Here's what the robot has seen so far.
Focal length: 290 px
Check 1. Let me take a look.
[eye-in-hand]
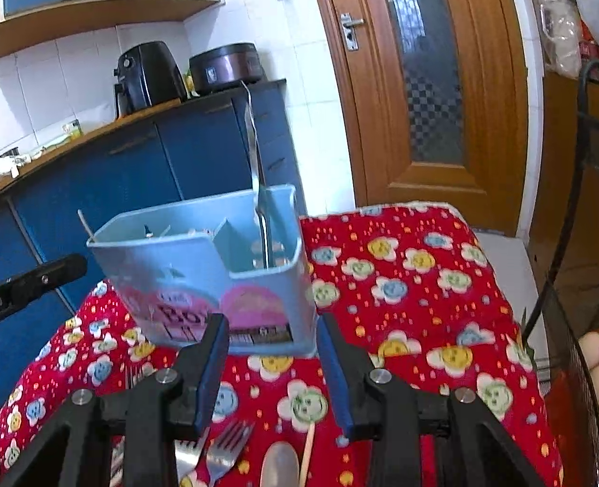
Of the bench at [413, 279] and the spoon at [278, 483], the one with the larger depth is the bench.
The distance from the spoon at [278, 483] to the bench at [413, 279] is twenty-four centimetres.
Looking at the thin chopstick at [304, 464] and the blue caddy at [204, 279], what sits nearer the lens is the thin chopstick.
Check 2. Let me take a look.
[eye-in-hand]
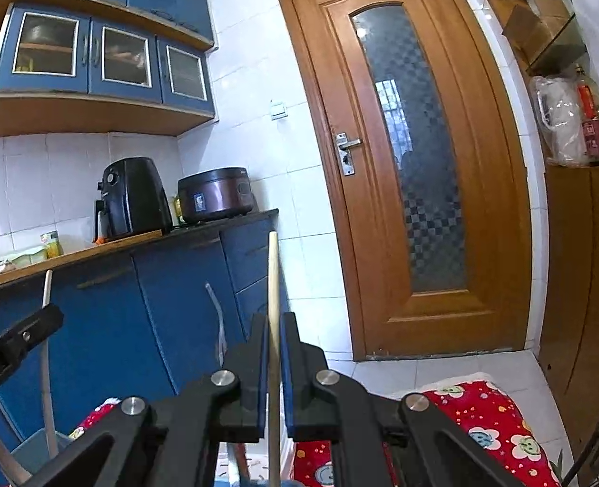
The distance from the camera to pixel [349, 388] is seven centimetres.
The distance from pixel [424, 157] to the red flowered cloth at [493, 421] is one hundred six centimetres.
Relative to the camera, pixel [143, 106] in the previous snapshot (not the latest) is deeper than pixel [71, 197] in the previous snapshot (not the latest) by thirty-three centimetres.
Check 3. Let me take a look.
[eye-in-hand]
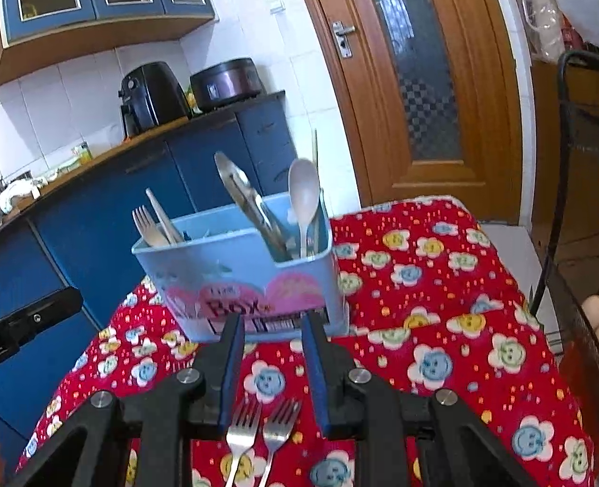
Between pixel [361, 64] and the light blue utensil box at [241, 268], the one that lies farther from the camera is pixel [361, 64].
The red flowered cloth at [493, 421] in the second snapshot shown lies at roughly twenty-one centimetres from the camera.
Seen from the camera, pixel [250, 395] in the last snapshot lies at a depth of twenty-four centimetres.
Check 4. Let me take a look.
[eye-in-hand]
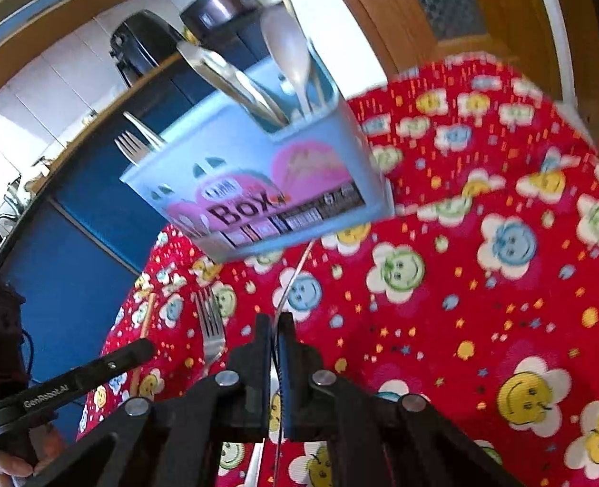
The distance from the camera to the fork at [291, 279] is twenty-two centimetres.
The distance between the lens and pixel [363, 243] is twenty centimetres.
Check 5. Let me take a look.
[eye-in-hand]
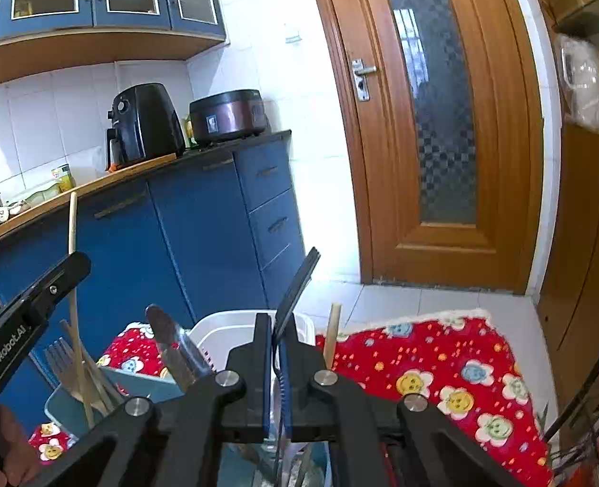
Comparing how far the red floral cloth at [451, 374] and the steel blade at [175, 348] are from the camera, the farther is the red floral cloth.
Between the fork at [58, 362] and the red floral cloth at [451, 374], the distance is thirty-six centimetres.
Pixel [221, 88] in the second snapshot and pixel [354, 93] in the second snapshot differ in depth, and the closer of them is pixel [354, 93] in the second snapshot.
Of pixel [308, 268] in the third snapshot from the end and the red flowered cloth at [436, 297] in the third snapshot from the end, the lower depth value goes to pixel [308, 268] in the third snapshot from the end.
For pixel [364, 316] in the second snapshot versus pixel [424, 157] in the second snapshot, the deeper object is pixel [364, 316] in the second snapshot.
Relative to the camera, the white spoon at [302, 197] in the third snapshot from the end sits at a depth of twenty-six centimetres.
